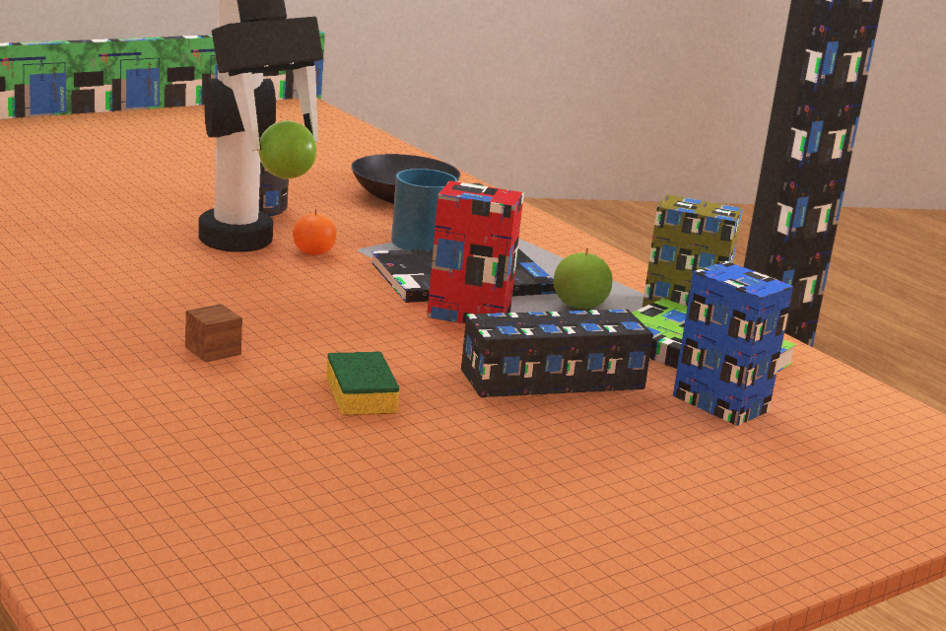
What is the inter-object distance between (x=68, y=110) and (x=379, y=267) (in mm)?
902

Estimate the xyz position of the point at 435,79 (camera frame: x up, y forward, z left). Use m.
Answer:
(0.781, 4.663, 0.126)

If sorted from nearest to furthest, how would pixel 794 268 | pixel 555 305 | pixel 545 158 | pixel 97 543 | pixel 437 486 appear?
pixel 97 543 → pixel 437 486 → pixel 555 305 → pixel 794 268 → pixel 545 158

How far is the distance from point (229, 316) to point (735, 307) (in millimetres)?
591

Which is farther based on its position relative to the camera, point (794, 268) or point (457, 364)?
point (794, 268)

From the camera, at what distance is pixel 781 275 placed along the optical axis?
362.5 centimetres

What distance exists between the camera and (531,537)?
1.364 m

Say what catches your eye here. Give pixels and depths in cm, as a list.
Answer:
- box [555,352]: 164.8 cm
- sponge [362,384]: 156.9 cm

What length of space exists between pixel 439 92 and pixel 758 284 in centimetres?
318.0

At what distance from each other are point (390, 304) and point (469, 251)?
0.483 ft

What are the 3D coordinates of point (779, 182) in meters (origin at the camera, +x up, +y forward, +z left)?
(0.326, 3.463, -0.755)

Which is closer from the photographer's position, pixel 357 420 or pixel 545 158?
pixel 357 420

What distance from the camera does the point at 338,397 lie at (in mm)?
1579

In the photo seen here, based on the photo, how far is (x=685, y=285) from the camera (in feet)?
6.270

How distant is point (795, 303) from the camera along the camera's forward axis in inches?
145.43

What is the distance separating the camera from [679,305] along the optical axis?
1904 mm

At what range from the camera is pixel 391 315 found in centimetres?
184.5

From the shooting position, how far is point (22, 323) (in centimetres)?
171.1
